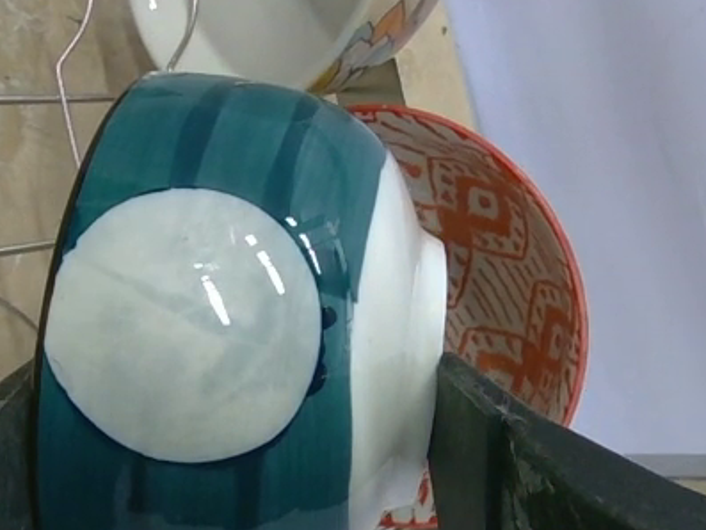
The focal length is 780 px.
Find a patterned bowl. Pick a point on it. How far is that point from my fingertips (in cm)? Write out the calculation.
Where the fingertips would meet: pixel (244, 367), depth ~ 15.0 cm
Patterned bowl: pixel (246, 292), depth ~ 11.6 cm
Ahead = object depth - fingertip depth = 11.6 - 15.0 = -3.4 cm
Right of the fingertips ~ 0.1 cm
Down from the fingertips ~ -1.5 cm
Straight-line distance = sqrt(ahead**2 + right**2 + down**2) = sqrt((-3.4)**2 + 0.1**2 + (-1.5)**2) = 3.7 cm
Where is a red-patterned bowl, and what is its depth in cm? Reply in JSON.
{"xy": [518, 312], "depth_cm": 23.0}
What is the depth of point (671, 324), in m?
0.403
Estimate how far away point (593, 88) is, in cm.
40.2
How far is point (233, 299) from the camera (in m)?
0.115
